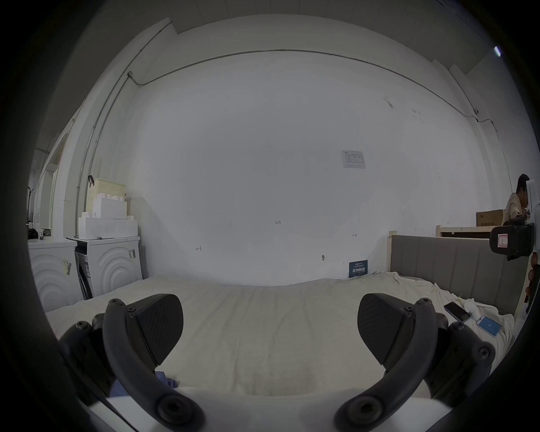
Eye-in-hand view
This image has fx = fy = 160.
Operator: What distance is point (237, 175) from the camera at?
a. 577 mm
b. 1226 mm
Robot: b
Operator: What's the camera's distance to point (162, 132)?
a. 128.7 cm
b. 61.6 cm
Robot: a
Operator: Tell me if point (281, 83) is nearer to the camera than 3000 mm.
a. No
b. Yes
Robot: b
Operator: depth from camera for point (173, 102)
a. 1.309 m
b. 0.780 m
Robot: a
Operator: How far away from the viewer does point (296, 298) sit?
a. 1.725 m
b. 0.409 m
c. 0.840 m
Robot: c
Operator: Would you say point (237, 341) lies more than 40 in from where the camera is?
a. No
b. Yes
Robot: a
